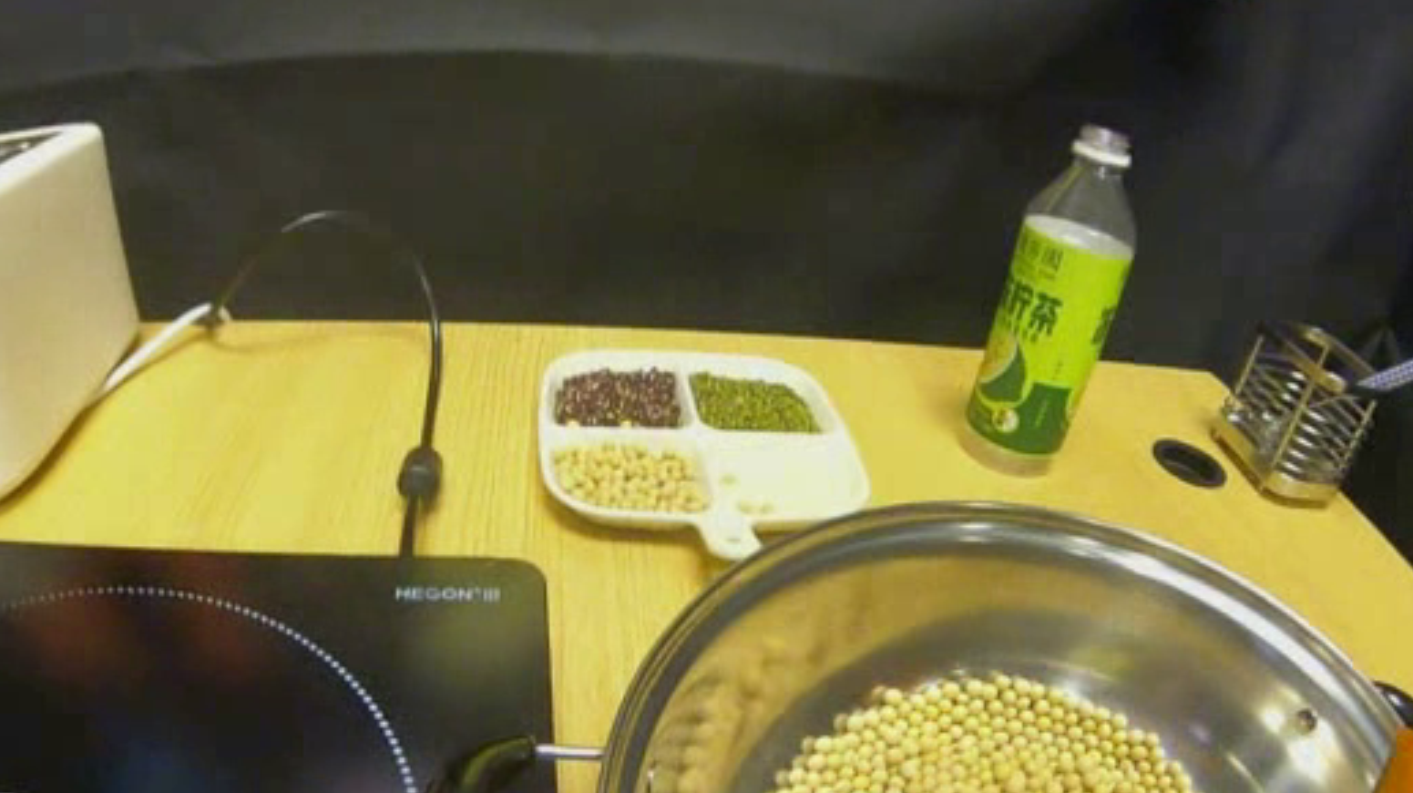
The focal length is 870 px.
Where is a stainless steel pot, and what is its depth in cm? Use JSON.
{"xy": [919, 592], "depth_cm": 26.5}
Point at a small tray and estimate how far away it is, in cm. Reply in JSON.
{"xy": [785, 477], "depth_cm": 38.8}
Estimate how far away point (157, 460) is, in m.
0.387
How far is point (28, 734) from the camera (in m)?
0.197
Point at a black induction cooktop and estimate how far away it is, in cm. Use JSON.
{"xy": [69, 723], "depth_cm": 20.4}
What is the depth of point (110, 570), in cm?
26.0
